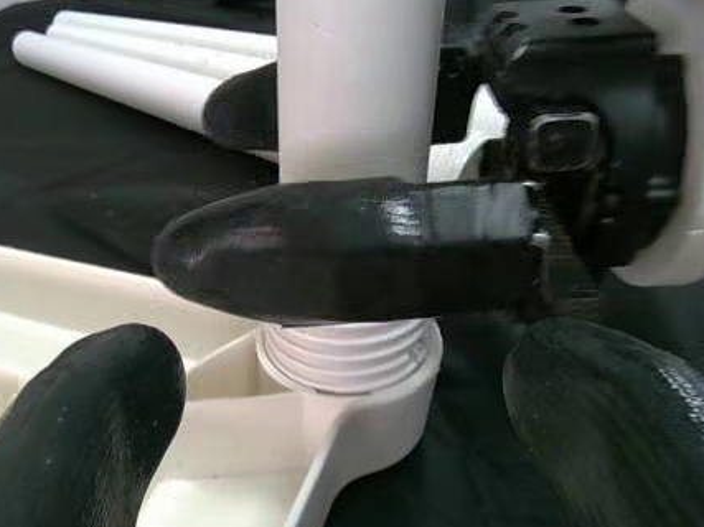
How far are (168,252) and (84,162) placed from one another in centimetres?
25.0

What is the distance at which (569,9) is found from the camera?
0.166 metres

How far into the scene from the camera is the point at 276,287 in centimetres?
12.4

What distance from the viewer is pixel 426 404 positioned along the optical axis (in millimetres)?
186

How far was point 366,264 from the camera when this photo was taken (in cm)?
11.7

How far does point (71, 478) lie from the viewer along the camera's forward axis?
6.0 cm

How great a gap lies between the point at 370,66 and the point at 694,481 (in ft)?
0.339

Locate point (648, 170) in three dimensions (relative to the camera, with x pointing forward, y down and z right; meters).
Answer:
(0.145, -0.019, 0.061)

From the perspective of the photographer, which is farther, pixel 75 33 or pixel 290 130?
pixel 75 33

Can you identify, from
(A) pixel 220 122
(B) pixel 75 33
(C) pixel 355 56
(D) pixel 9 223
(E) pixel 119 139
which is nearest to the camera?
(C) pixel 355 56

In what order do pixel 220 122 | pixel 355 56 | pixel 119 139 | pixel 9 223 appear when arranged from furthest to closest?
pixel 119 139 → pixel 9 223 → pixel 220 122 → pixel 355 56

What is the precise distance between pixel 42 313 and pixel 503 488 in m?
0.174

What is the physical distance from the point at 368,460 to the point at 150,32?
409mm

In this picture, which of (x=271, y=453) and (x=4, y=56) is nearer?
(x=271, y=453)

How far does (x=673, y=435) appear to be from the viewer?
67mm

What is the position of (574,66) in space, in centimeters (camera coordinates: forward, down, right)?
(14.7, -4.1, 4.6)

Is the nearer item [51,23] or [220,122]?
[220,122]

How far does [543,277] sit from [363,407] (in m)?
0.063

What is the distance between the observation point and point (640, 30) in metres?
0.150

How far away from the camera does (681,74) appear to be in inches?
5.68

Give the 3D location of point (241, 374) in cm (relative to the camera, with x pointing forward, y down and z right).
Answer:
(20.1, 3.4, -3.4)

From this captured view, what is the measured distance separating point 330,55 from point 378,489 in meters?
0.112

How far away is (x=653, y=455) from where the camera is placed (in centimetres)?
6.8
